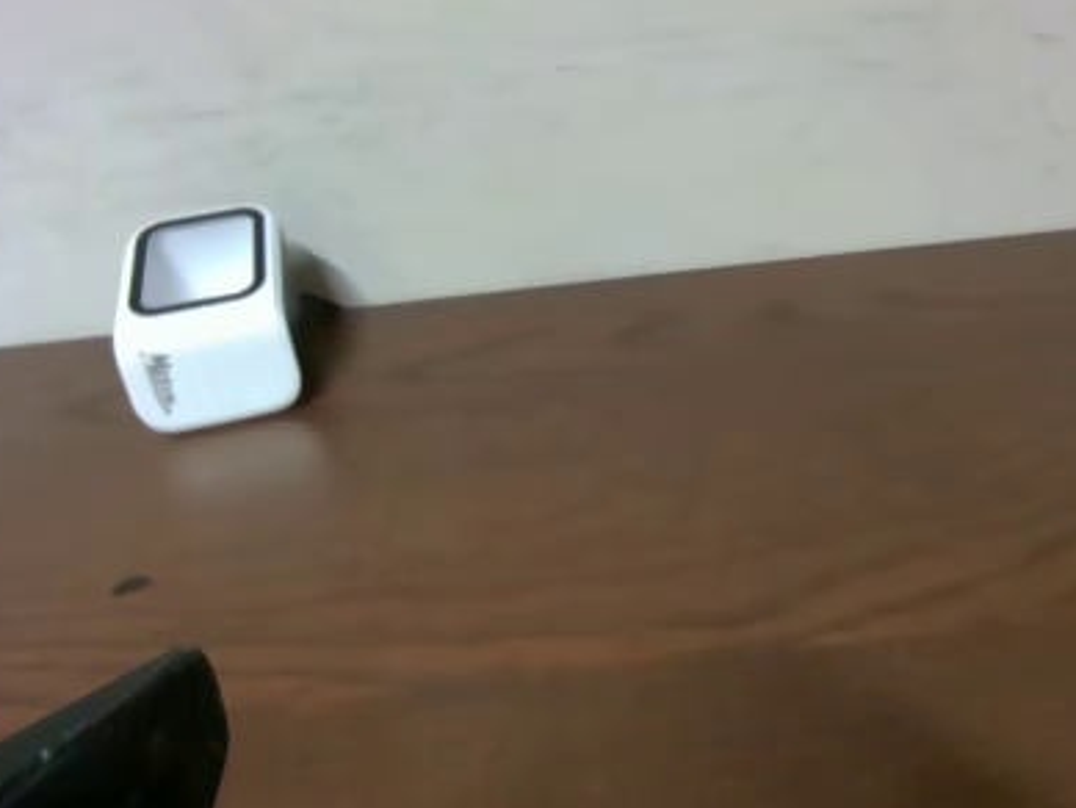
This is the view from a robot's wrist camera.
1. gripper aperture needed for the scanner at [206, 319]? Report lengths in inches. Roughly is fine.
3
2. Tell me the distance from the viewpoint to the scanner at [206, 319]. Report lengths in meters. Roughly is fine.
0.47
